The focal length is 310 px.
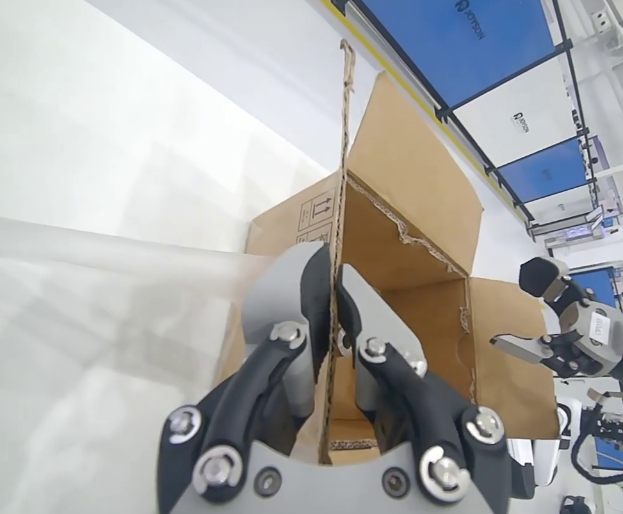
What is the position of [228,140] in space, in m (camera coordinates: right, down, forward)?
(-0.107, -0.152, 0.407)

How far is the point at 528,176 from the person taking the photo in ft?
12.29

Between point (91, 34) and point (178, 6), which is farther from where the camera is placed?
point (178, 6)

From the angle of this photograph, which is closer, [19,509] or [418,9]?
[19,509]

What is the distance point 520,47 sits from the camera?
2181 mm

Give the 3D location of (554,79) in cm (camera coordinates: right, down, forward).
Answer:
(207.3, -153.6, 241.0)

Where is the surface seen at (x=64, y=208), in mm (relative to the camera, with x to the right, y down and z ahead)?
(-214, -42, 272)

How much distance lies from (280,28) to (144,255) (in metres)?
1.63

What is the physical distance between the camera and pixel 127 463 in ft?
0.84

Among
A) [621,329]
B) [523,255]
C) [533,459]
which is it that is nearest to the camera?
[621,329]

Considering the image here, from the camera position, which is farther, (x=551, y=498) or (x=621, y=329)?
(x=551, y=498)

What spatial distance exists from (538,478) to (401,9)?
3196 mm

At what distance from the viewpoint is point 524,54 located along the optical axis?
7.322ft

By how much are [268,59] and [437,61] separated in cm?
167.9

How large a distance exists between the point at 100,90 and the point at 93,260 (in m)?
0.17

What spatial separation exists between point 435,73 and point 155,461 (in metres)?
3.01

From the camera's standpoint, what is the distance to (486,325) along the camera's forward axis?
36.6 centimetres

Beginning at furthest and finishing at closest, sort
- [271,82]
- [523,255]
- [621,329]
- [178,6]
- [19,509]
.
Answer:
[523,255] > [271,82] > [178,6] > [621,329] > [19,509]

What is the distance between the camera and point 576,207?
4471 mm

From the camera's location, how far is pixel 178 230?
1.100 ft

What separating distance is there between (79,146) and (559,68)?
3365 millimetres

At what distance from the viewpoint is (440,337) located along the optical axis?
1.257 ft

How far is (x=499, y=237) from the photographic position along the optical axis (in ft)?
11.39
